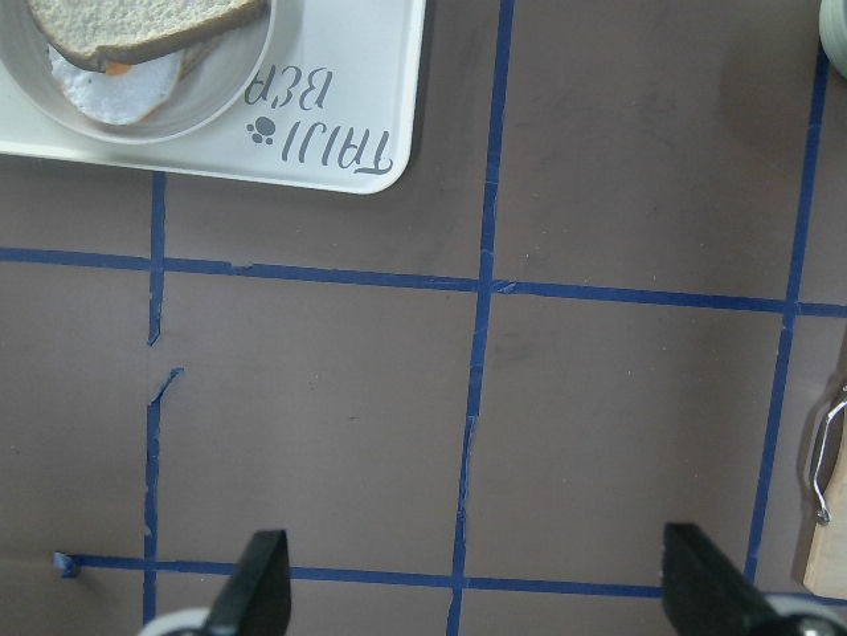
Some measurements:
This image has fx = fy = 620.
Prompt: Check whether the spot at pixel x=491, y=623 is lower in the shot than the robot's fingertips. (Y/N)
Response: Y

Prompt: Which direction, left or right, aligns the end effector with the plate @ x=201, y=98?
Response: Left

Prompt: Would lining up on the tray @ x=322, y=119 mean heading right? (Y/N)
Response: N

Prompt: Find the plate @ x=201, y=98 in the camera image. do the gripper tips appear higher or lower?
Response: Lower

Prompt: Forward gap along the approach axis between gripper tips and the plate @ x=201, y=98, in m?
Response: Roughly 0.304 metres

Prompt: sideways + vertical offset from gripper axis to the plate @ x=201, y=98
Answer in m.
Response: Left 0.174 metres, up 0.183 metres

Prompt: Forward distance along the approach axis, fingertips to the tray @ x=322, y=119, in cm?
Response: Roughly 30.6 centimetres

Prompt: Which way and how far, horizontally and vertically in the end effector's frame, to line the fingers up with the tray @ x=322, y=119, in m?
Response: Left 0.088 metres, up 0.168 metres

